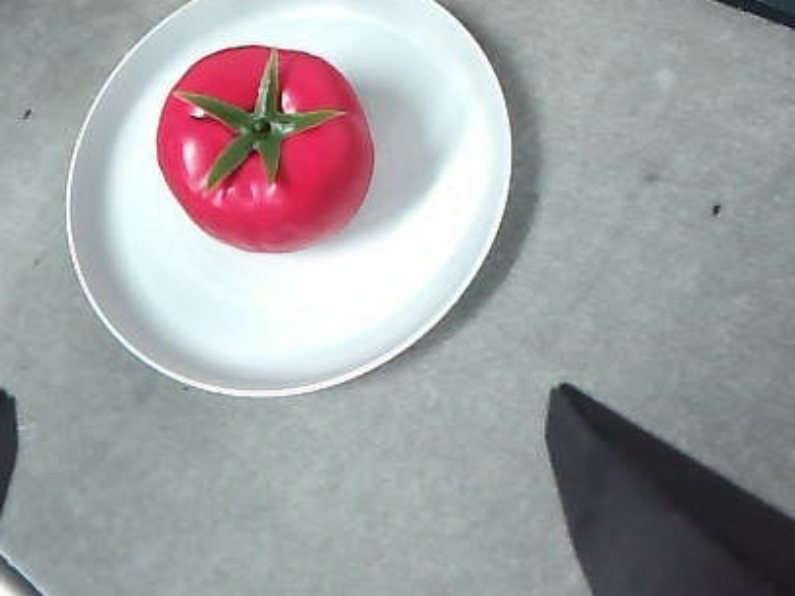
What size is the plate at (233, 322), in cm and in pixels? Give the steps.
Physical size ≈ 18.6 cm
Edge pixels: (125, 345), (453, 16)
Size in pixels = sqrt((453 - 125)^2 + (345 - 16)^2) = 465 px
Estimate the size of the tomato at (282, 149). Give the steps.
Physical size ≈ 8.0 cm
Edge pixels: (157, 149), (373, 149)
Size in pixels = 373 - 157 = 216 px
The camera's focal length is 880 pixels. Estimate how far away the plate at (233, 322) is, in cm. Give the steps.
Depth = focal length * physical size / size in pixels = 880 * 18.6 / 465 = 35.2 cm
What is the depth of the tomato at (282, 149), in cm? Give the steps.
Depth = focal length * physical size / size in pixels = 880 * 8.0 / 216 = 32.6 cm
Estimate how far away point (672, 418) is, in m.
0.297
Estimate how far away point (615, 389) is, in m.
0.305
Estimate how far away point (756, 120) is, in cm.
32.3
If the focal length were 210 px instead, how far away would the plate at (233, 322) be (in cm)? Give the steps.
Depth = focal length * physical size / size in pixels = 210 * 18.6 / 465 = 8.4 cm
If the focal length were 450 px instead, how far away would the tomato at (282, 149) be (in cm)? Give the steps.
Depth = focal length * physical size / size in pixels = 450 * 8.0 / 216 = 16.7 cm
